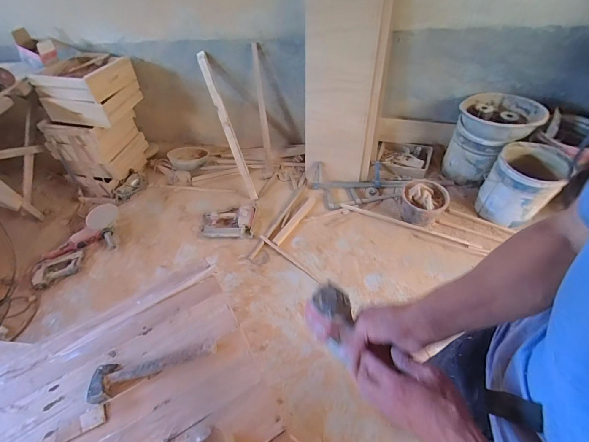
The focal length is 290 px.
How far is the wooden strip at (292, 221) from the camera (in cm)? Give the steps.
Opposite edges: (316, 196), (275, 244)
Physical size parallel to the image plane: about 36.0 cm
Size in the image = sqrt((316 - 275)^2 + (244 - 196)^2) = 63 px
Distance = focal length * physical size / size in the image = 290 * 36.0 / 63 = 165.7 cm
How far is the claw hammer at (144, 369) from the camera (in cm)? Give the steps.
Opposite edges: (86, 400), (215, 341)
Physical size parallel to the image plane: about 36.8 cm
Size in the image = sqrt((215 - 86)^2 + (400 - 341)^2) = 142 px
Distance = focal length * physical size / size in the image = 290 * 36.8 / 142 = 75.2 cm
